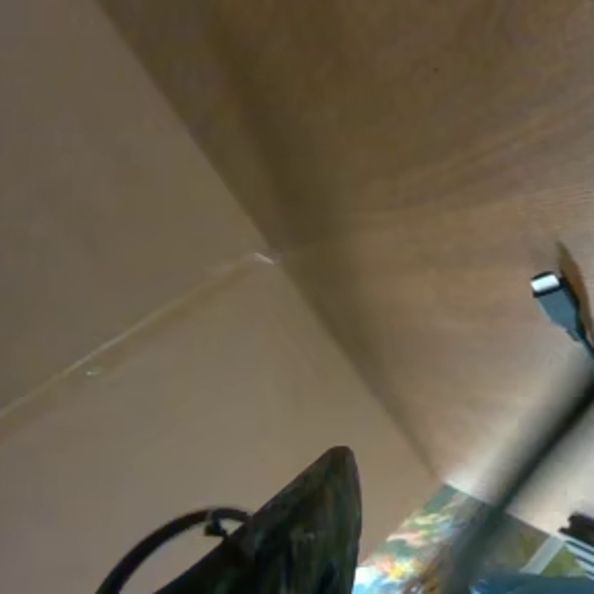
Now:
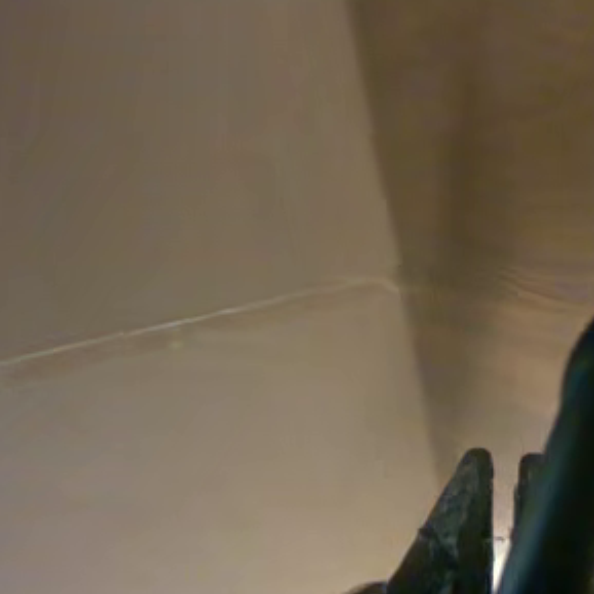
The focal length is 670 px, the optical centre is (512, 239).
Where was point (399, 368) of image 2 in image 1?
[312, 334]
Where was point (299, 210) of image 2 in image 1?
[133, 222]
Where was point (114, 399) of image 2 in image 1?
[23, 483]
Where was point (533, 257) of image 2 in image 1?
[355, 178]
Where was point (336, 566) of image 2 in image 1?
hidden
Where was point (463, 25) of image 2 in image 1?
out of view
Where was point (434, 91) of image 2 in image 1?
[199, 45]
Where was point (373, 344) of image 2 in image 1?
[273, 322]
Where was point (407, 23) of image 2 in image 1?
out of view
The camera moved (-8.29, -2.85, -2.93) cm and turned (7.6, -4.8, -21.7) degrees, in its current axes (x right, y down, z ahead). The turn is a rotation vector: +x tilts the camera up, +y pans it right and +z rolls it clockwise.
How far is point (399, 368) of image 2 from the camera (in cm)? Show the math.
Match in image 1: (312, 334)
Lens distortion: small
Corrected for the turn = (312, 334) rotated by (-7.6, 4.8, 21.7) degrees = (330, 350)
Shift in x = 330 - 399 = -69 px
Pixels from centre = 330 - 512 = -182 px
Depth = (focal length · move right - pixels from centre · move ahead) / shift = (670 · (-8.29) - (-182) · (-2.93)) / (-69) = (-5554.3 - 533.26) / (-69) = -6087.56 / (-69) = 88.2 cm
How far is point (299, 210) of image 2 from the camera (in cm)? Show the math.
Match in image 1: (133, 222)
Lens distortion: small
Corrected for the turn = (133, 222) rotated by (-7.6, 4.8, 21.7) degrees = (220, 185)
Shift in x = 220 - 299 = -79 px
Pixels from centre = 220 - 512 = -292 px
Depth = (focal length · move right - pixels from centre · move ahead) / shift = (670 · (-8.29) - (-292) · (-2.93)) / (-79) = (-5554.3 - 855.56) / (-79) = -6409.86 / (-79) = 81.1 cm
